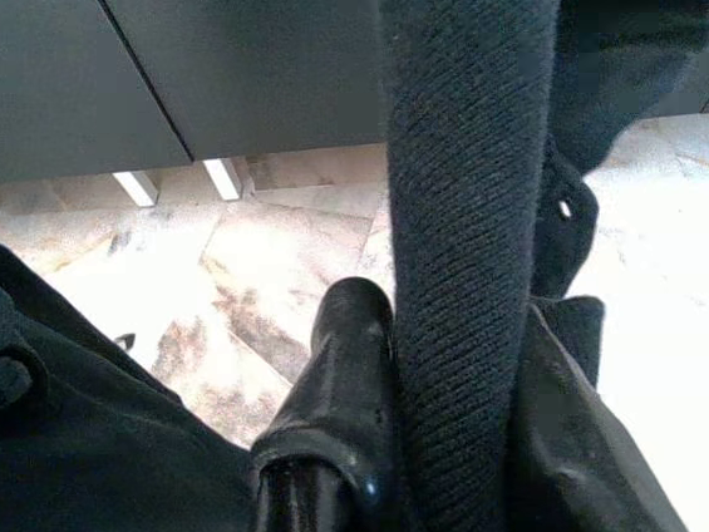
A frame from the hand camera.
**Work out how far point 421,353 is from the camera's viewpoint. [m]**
Maybe 0.062 meters.

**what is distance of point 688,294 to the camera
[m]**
Looks like 0.853 meters.

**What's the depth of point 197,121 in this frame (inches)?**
Roughly 30.5 inches from the viewpoint.

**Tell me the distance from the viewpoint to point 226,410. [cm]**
Its depth is about 84.7 centimeters.

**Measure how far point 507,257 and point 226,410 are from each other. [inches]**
Estimated: 33.7 inches.

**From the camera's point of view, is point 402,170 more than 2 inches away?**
yep

